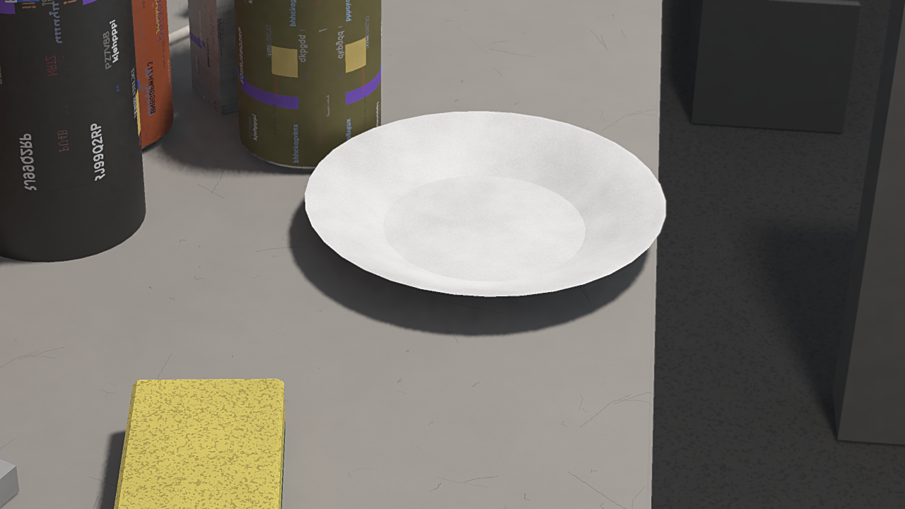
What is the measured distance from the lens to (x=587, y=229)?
38.96 inches

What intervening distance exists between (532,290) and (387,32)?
31.1 centimetres

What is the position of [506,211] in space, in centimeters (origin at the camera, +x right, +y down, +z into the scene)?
(2.7, -2.2, 100.4)

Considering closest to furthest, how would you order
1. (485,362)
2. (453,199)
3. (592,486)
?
(592,486) → (485,362) → (453,199)

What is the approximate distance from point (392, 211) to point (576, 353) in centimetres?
14.2

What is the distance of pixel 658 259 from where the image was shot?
107.68 inches

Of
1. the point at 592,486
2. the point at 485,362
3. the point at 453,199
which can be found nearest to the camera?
the point at 592,486

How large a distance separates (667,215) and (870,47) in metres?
0.658

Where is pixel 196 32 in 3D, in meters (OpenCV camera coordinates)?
(-0.137, -0.119, 1.087)

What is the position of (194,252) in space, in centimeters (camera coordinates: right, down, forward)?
(-12.4, -0.1, 97.3)

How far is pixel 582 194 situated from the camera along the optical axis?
1.013 metres

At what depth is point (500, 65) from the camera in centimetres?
114.6

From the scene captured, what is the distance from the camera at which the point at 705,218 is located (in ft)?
9.283

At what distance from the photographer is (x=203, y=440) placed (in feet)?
2.646

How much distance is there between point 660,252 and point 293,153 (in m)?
1.758

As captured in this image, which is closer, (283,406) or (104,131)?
(283,406)

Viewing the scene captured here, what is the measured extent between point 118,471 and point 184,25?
0.416 metres

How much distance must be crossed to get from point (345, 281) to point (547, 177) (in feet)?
0.438

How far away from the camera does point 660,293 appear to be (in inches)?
104.91

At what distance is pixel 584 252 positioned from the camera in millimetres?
969

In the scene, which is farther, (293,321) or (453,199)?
(453,199)

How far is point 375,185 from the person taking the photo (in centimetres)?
101.1
